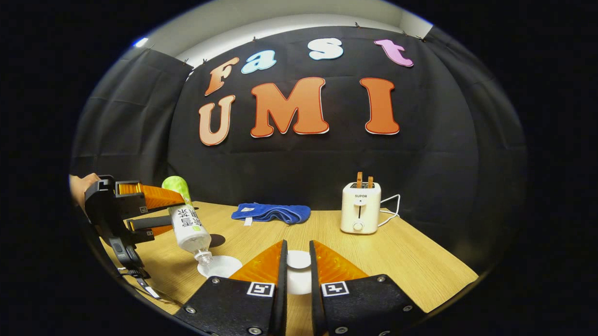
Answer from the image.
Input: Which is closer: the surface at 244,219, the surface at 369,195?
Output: the surface at 369,195
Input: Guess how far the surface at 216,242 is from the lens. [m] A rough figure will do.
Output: about 0.38 m
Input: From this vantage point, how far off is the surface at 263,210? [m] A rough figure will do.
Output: about 0.65 m
